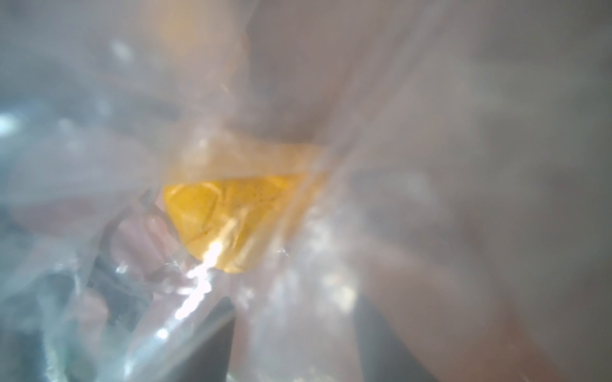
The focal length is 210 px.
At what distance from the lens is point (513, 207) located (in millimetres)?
90

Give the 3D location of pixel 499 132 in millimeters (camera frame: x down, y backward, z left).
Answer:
(-21, -87, -82)

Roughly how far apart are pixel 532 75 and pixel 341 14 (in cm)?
8.0

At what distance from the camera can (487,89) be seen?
0.085m

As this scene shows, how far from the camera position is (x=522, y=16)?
7.7 centimetres

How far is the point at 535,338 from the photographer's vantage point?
9.7 centimetres

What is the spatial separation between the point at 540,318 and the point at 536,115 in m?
0.083

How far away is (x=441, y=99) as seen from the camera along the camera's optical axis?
0.093 metres

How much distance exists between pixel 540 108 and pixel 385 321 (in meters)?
0.094

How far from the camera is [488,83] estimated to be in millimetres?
85

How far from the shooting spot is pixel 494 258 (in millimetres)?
97

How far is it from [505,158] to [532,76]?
0.093ft

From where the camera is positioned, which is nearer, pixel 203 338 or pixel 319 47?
pixel 203 338

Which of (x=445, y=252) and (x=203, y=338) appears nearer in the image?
(x=203, y=338)

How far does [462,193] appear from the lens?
97 millimetres

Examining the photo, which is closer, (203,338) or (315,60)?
(203,338)

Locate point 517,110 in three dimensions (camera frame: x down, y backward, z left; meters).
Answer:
(-0.028, -0.083, -0.086)
